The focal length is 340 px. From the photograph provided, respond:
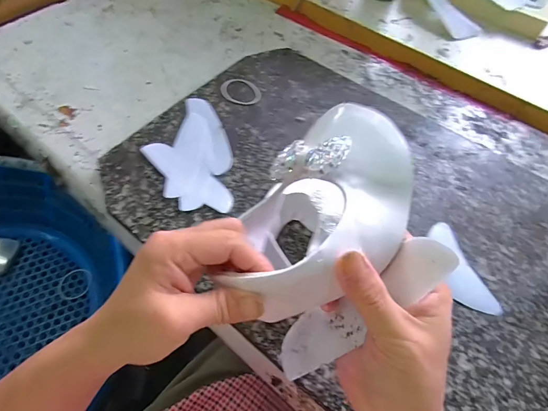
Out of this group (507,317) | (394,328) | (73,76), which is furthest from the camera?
(73,76)

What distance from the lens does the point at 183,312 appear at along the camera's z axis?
0.556 feet

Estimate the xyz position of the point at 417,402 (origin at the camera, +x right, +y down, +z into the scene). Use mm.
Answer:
(70, 97, 174)

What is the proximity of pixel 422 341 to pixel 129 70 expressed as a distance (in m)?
0.528

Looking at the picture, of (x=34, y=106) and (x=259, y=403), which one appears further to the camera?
(x=34, y=106)

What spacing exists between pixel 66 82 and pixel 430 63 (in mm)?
576

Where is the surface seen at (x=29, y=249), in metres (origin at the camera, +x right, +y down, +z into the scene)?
(-0.452, 0.081, 0.592)

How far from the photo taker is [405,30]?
0.601 m

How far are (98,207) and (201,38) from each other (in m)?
0.346

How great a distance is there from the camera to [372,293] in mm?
175

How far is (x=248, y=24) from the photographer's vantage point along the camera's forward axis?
1.975 ft

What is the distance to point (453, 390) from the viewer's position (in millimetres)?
311

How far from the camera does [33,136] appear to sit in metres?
0.434

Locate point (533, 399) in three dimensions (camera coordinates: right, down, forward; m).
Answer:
(0.223, 0.168, 0.316)

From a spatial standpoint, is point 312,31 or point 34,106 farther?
point 312,31

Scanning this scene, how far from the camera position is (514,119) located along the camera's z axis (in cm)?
53.9

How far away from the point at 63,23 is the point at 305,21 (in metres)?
0.426

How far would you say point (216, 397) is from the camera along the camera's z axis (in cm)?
36.2

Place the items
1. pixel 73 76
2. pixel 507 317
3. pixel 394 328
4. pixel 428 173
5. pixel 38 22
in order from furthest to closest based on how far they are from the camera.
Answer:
pixel 38 22, pixel 73 76, pixel 428 173, pixel 507 317, pixel 394 328

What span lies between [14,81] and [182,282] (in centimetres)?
49.9

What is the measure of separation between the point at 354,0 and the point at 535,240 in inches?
19.84

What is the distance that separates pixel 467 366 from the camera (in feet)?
1.063

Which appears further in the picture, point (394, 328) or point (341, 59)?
point (341, 59)
